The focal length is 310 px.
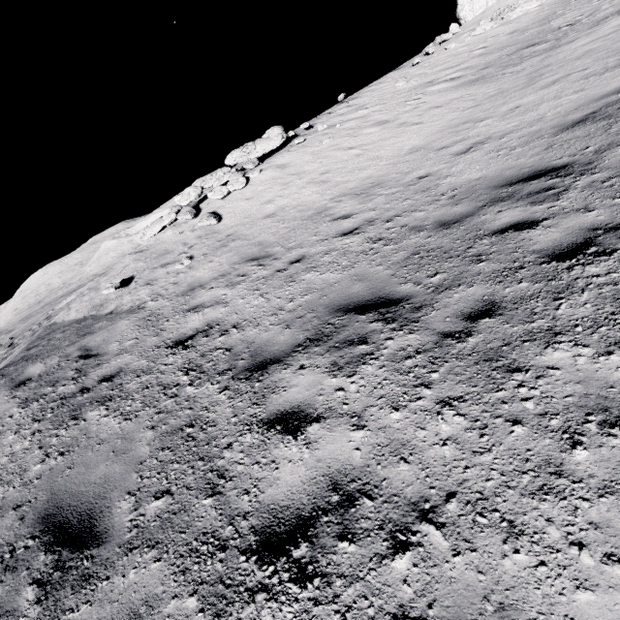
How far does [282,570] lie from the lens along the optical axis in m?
2.16

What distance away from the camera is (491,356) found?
281 centimetres

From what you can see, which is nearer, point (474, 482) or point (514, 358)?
point (474, 482)

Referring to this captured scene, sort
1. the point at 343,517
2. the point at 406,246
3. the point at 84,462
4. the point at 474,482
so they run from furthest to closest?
the point at 406,246, the point at 84,462, the point at 343,517, the point at 474,482

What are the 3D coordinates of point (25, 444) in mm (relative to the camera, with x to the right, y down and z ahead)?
(-4192, 1978, 4570)

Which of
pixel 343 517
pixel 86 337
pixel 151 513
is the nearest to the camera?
pixel 343 517

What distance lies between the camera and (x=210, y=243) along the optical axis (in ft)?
32.5

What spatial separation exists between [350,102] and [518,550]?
21544 mm

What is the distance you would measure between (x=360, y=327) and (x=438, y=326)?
96 cm

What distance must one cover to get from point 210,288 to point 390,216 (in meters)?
4.36

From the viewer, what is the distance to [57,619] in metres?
2.40

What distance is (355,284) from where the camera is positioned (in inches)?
199

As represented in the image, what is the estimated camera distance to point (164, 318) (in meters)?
6.76

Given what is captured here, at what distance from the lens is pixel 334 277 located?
5566 mm

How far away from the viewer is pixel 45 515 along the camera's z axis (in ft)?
11.0

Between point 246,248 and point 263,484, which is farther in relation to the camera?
point 246,248

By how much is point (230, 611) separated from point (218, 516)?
2.28ft

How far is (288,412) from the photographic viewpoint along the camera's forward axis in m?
3.32

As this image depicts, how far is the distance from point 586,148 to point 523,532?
260 inches

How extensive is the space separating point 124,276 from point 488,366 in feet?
36.7

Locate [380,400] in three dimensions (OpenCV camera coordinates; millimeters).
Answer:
(666, 859, 2941)

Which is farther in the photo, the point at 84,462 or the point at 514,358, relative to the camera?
the point at 84,462

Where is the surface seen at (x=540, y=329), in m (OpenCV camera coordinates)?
(2.09, 0.18, 2.82)
